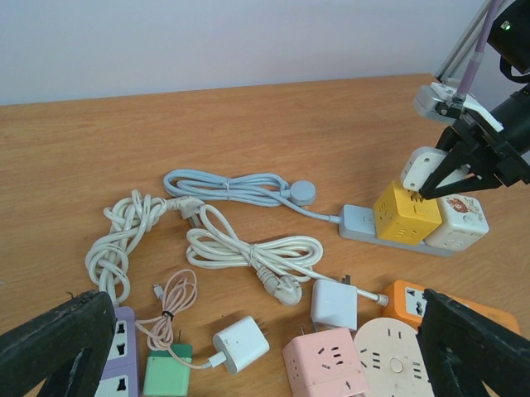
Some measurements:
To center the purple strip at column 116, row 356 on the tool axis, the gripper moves 13.9 cm to the left and 19.2 cm down.
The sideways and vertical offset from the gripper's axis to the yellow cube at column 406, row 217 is 17.1 cm to the right and 12.3 cm down.
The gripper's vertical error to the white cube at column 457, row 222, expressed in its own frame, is 13.3 cm down.
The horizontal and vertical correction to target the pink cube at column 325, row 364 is 5.5 cm to the right and 19.9 cm down.
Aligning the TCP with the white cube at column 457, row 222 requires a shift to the right.
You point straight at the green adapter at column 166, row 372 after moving 9.3 cm to the left and 20.8 cm down.
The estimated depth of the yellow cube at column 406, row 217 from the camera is 39.4 cm.
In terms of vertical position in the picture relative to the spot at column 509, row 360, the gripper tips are further up.
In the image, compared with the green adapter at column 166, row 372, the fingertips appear higher.
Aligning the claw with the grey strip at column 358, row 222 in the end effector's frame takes 12.7 cm to the right and 15.7 cm down.
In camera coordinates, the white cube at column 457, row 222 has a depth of 40.2 cm.
